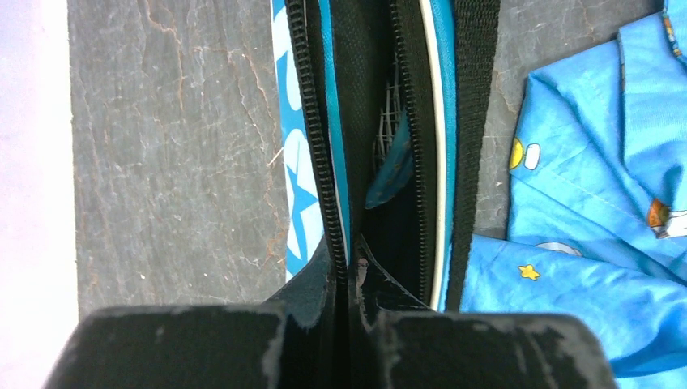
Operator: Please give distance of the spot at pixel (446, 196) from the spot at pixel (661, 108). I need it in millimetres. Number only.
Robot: 157
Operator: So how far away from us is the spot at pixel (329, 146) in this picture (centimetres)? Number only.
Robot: 9.3
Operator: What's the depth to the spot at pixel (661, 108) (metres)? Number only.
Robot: 0.182
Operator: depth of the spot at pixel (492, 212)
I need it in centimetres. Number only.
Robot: 24.7
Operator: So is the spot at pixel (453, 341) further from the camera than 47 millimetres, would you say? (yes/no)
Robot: no
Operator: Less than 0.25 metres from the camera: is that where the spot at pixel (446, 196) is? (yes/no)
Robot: yes
